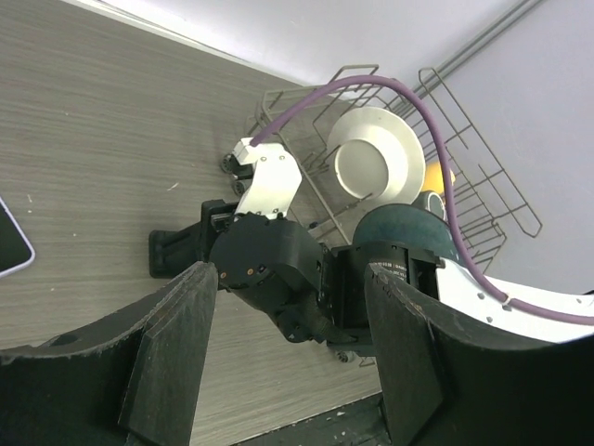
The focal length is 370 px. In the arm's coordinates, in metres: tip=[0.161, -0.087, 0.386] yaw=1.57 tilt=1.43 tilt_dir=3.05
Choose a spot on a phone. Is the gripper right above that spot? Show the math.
Phone: pixel (17, 253)
Going straight down, the gripper lands at: (107, 376)
Offset right in the image ≈ -0.125 m
Offset up in the image ≈ 0.118 m
Image right, in the arm's axes = (cos(yaw), sin(yaw)) = (cos(1.57), sin(1.57)) = (0.001, 1.000)
Image up, in the arm's axes = (-sin(yaw), cos(yaw)) = (-1.000, 0.001)
Move = offset right × image right + offset up × image up = -0.125 × (0.001, 1.000) + 0.118 × (-1.000, 0.001) = (-0.118, -0.125) m
New position = tip + move = (0.161, -0.087) + (-0.118, -0.125) = (0.043, -0.212) m
Distance to move = √((-0.118)² + (-0.125)²) = 0.172 m
Lined up (within 0.02 m)? 0.172 ≥ 0.02, so no
